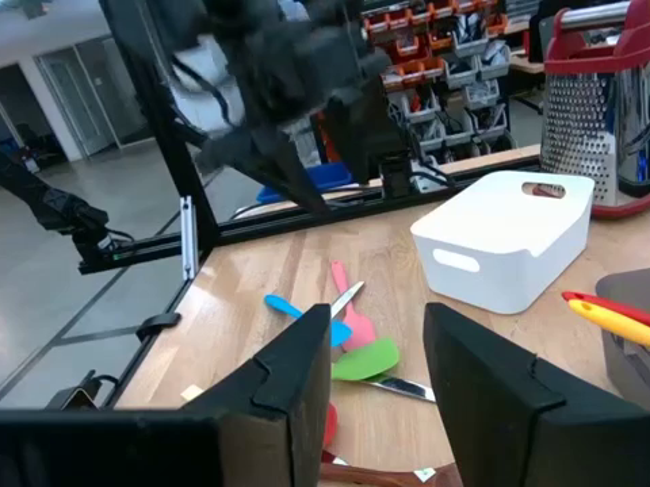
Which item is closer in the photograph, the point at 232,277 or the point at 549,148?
the point at 549,148

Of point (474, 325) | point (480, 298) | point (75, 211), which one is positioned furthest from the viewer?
point (75, 211)

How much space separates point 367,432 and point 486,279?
0.633ft

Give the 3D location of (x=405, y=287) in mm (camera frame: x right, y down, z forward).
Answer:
(102, 56, 548)

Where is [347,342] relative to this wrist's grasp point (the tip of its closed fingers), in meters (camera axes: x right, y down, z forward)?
(0.012, 0.089, 0.364)

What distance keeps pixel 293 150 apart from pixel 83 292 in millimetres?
3027

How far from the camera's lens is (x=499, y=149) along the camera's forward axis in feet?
7.537

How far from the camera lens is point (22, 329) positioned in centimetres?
264.4

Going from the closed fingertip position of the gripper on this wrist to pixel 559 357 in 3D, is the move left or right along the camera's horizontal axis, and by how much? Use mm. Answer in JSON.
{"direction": "right", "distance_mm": 199}

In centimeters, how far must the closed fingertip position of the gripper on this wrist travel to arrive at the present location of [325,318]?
1.9

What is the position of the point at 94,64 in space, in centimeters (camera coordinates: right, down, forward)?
(-261.8, -203.5, 498.6)

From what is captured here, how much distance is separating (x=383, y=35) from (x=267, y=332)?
1.945 metres

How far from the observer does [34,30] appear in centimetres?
471.9

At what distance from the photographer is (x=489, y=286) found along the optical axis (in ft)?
1.458

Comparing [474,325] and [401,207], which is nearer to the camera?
[474,325]

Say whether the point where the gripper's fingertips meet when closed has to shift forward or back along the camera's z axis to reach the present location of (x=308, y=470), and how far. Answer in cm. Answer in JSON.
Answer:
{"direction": "back", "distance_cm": 3.6}

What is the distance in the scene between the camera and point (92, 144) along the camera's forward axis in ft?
17.214

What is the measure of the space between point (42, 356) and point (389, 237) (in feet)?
7.670

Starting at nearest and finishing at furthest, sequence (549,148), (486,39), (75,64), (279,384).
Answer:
(279,384)
(549,148)
(486,39)
(75,64)

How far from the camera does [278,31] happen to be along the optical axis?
0.975 feet

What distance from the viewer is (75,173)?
17.234 ft

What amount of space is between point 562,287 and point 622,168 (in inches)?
7.62

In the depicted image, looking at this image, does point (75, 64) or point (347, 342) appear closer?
point (347, 342)

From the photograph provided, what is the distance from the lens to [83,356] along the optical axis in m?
2.205

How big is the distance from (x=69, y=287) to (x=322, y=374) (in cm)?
346.2

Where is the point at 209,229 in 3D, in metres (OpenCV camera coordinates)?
(-0.212, -0.026, 0.806)

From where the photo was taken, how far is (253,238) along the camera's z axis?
2.653 ft
